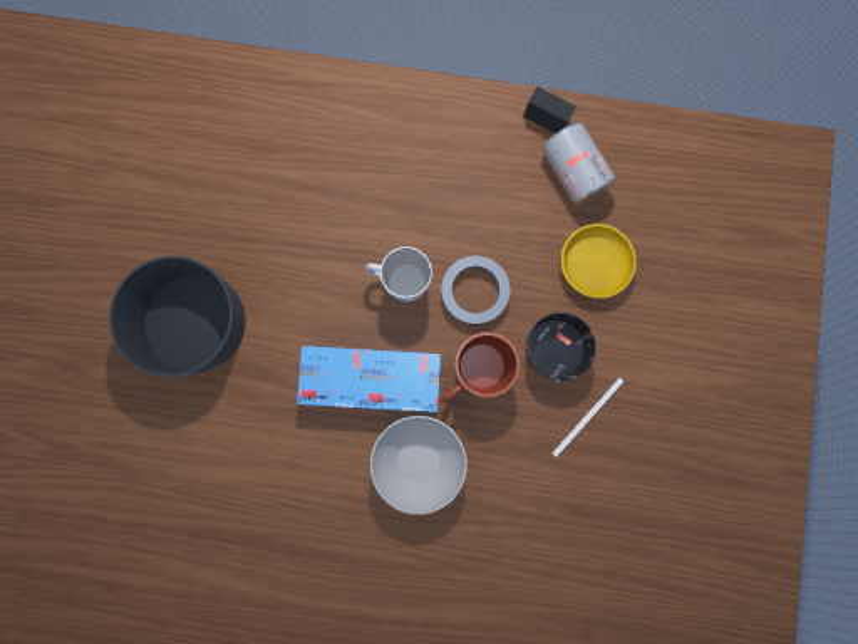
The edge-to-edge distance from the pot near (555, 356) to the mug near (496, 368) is 2.2 cm.
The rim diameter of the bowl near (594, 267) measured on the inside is 11.2 cm.
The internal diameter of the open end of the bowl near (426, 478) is 13.7 cm.
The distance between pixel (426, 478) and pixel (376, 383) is 17.2 cm.
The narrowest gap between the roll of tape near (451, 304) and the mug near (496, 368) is 2.5 cm.
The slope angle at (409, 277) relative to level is 1 deg.
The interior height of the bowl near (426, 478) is 5.3 cm.
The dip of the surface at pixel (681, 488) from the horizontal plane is 0 deg.
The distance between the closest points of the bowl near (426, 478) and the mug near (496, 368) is 2.8 cm.
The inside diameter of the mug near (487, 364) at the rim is 8.6 cm.
